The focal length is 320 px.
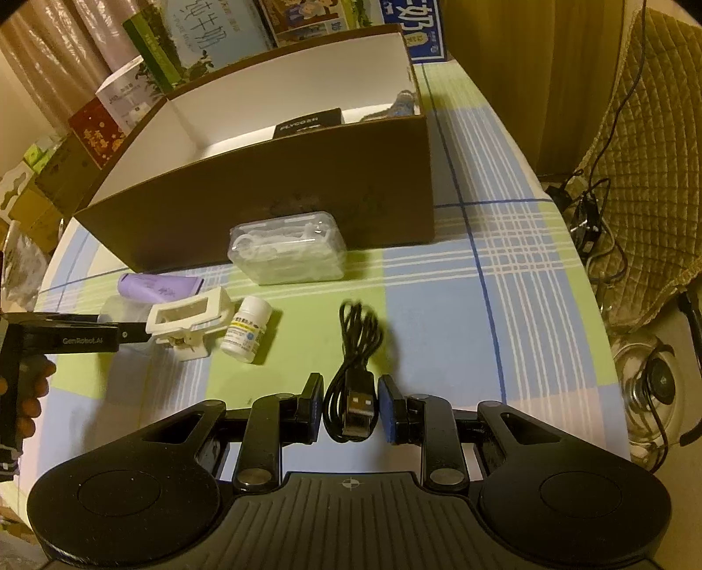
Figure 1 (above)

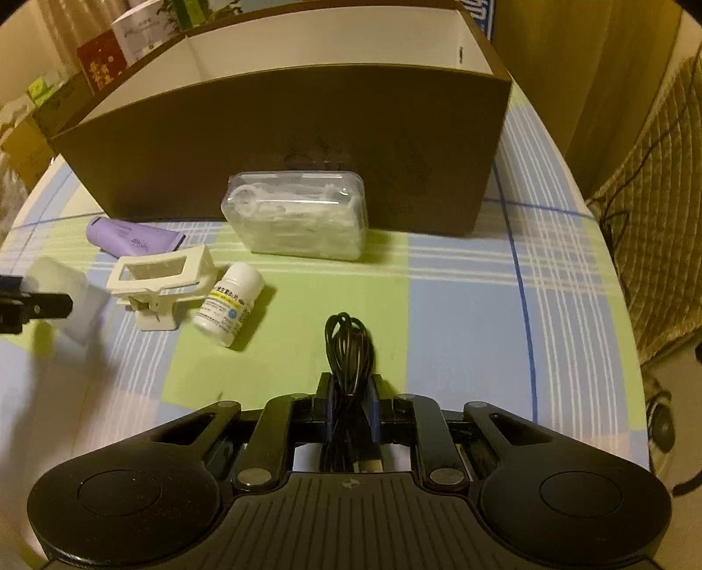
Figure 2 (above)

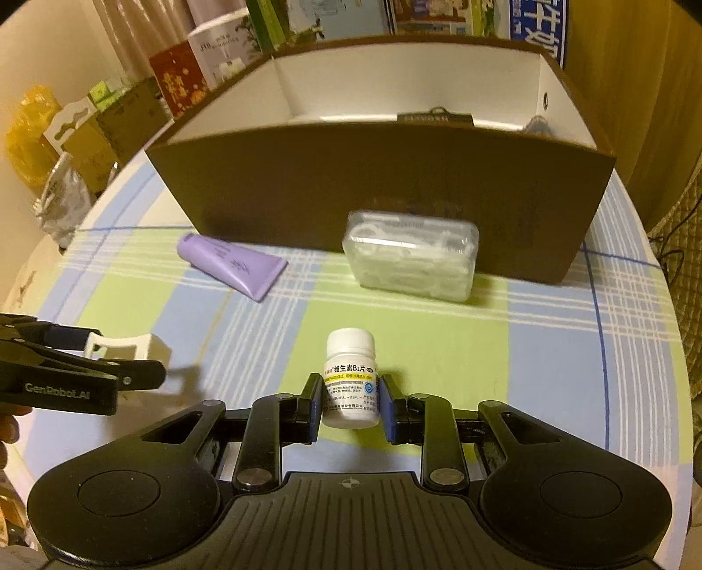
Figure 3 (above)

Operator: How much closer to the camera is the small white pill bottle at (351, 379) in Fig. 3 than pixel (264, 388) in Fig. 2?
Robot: 44 mm
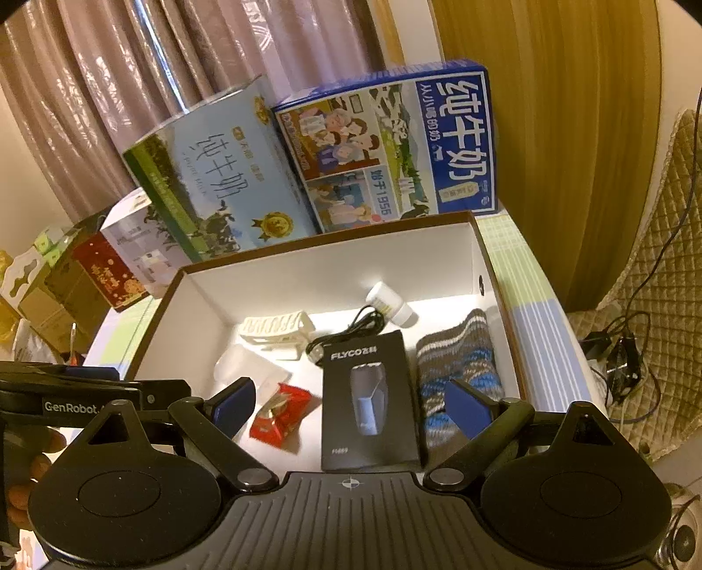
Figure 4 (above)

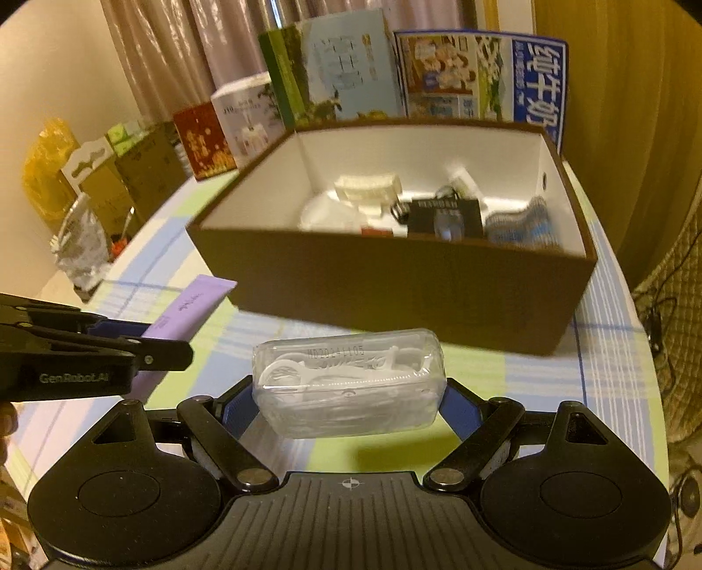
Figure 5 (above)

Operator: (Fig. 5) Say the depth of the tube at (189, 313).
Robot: about 197 mm
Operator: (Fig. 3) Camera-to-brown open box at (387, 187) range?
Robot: about 193 mm
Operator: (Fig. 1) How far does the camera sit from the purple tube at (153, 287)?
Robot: about 296 mm
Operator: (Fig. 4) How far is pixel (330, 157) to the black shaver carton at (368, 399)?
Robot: about 319 mm
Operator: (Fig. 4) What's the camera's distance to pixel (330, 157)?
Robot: about 418 mm
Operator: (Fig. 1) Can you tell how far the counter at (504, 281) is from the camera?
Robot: about 232 mm
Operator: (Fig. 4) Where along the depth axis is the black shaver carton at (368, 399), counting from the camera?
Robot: about 271 mm
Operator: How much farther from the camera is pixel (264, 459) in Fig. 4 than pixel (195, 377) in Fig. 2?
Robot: 117 mm
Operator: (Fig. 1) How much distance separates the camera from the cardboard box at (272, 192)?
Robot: about 221 mm
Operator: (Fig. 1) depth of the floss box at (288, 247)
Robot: about 240 mm
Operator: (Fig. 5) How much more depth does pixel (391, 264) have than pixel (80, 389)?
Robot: about 128 mm
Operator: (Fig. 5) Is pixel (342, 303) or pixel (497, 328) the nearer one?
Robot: pixel (497, 328)
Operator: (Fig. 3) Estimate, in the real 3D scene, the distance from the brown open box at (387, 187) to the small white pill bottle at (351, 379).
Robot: about 121 mm
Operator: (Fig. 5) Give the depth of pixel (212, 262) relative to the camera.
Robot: about 307 mm
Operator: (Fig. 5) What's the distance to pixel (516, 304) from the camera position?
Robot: about 217 mm
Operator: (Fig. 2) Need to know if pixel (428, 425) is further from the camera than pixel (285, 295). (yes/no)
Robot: no
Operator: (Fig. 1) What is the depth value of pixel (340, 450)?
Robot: about 201 mm
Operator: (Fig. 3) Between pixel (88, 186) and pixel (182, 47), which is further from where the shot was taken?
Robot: pixel (88, 186)
